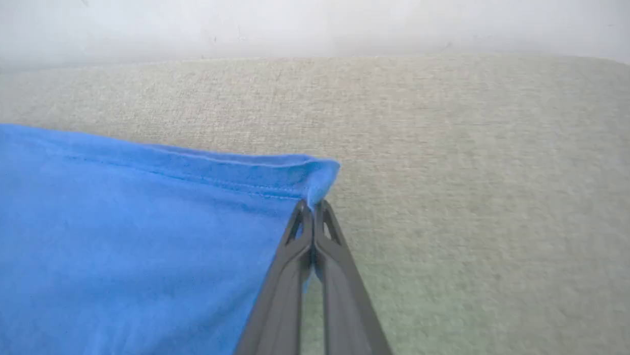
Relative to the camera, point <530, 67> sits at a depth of 21 centimetres.
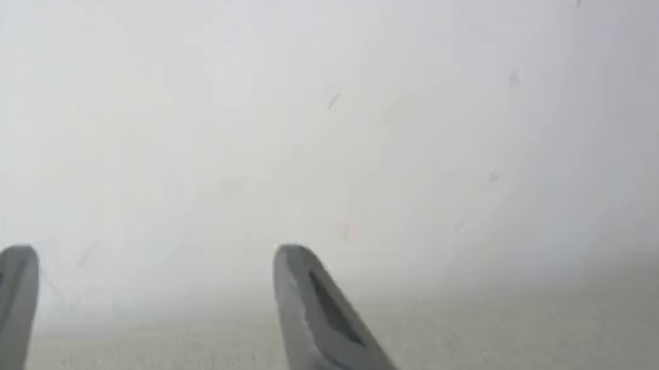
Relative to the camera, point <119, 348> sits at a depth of 40 centimetres.
